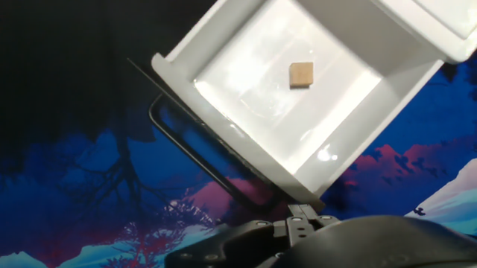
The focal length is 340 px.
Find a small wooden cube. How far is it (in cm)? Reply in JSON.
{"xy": [300, 68], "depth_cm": 31.2}
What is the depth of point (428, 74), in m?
0.252
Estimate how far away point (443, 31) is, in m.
0.241
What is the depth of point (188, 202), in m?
0.434
